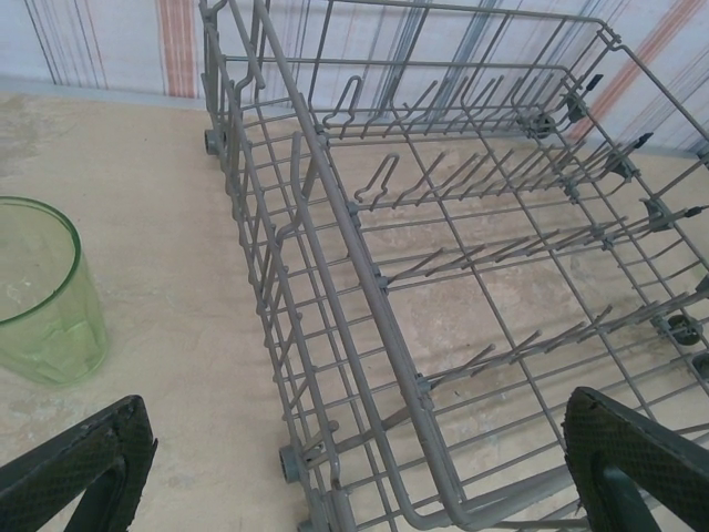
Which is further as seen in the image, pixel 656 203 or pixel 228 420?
pixel 656 203

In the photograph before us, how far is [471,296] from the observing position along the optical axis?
0.467 metres

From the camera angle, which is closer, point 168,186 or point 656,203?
point 168,186

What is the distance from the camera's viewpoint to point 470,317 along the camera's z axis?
45.2 centimetres

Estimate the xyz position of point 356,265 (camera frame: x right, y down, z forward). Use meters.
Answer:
(0.002, 0.001, 0.163)

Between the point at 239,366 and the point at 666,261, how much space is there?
0.573m

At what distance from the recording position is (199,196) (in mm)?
450

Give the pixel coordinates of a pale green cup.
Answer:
[39,293]

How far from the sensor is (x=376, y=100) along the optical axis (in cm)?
59.3

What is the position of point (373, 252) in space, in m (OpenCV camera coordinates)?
(0.025, -0.012, 0.464)

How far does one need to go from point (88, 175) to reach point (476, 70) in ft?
1.593

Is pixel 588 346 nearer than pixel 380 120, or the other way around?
pixel 588 346

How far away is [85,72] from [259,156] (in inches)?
9.06

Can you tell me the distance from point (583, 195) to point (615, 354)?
0.256 metres

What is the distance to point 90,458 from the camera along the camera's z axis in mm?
76

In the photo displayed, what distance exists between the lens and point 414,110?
1.993 feet

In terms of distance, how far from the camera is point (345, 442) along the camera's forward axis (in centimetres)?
20.1

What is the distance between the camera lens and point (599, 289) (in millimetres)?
521
